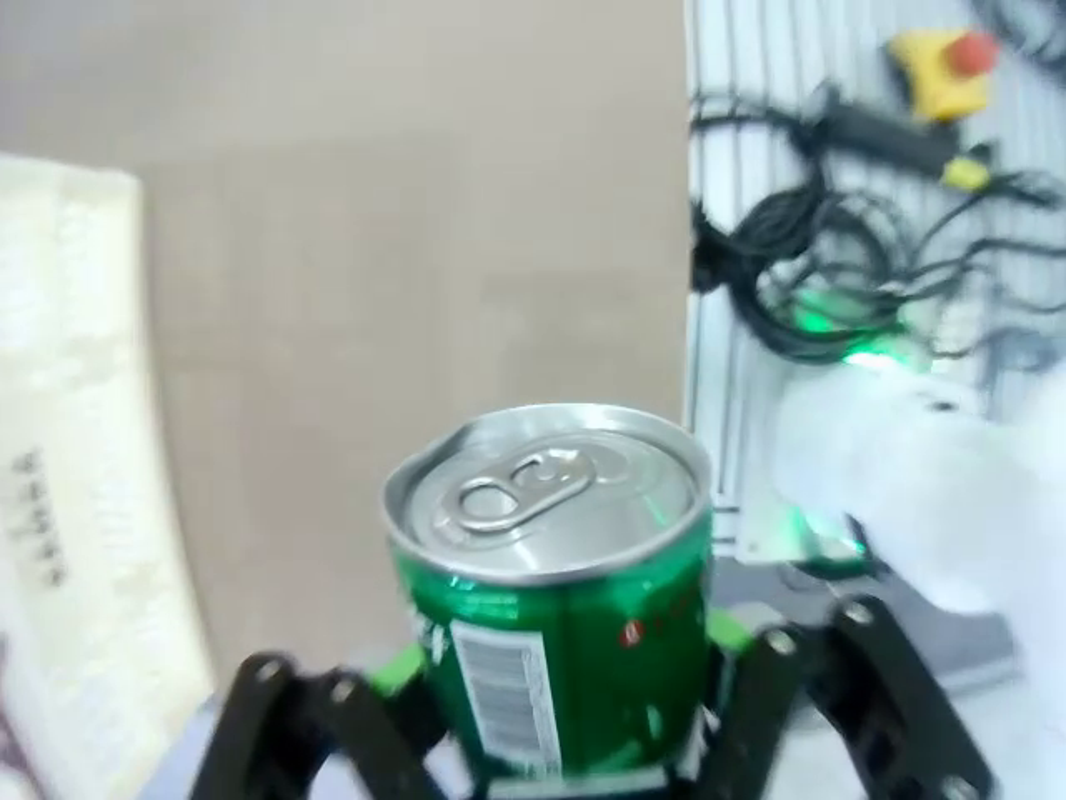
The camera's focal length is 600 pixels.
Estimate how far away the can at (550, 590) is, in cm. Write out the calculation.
Actual size ≈ 5.1 cm
Endpoints: (407, 590), (705, 590)
Size in pixels = 705 − 407 = 298 px
Depth = focal length × actual size ÷ size in pixels = 600 × 5.1 ÷ 298 = 10.3 cm
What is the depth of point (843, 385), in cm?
40.3
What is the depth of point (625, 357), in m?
0.339
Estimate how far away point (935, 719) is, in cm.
7.0
